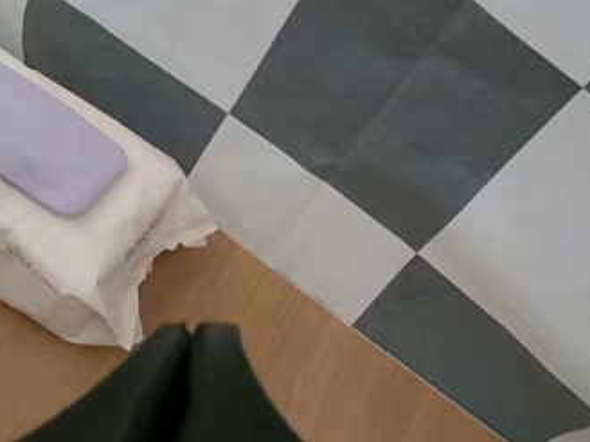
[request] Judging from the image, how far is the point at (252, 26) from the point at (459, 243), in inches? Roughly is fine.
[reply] ~7 inches
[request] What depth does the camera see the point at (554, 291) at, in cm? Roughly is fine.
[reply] ~43 centimetres
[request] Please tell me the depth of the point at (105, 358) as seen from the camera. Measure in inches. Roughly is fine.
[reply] ~17 inches
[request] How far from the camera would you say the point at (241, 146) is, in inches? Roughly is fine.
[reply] ~19 inches
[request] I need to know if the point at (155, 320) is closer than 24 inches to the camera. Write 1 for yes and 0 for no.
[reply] 1
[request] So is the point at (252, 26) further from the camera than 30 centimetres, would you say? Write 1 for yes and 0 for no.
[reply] 1
